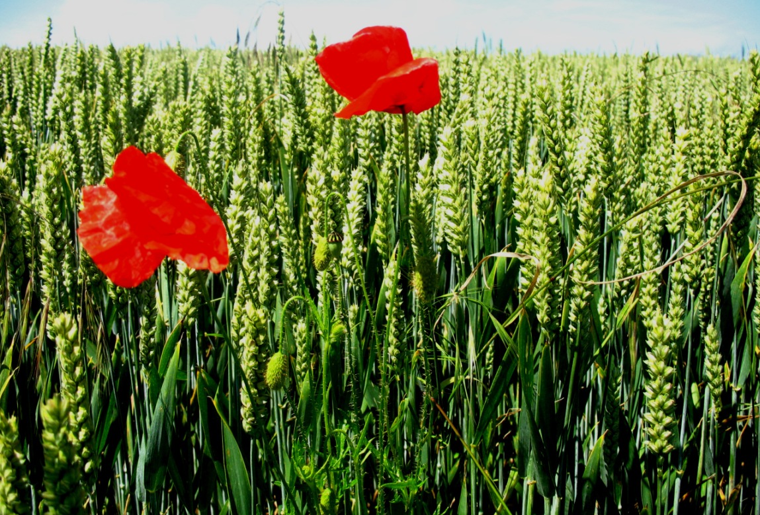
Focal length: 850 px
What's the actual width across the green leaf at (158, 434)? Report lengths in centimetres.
1.2

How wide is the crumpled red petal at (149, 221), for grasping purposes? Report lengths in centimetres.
6.3

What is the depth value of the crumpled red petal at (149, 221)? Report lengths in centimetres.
35.6

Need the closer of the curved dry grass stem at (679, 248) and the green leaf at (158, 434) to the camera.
curved dry grass stem

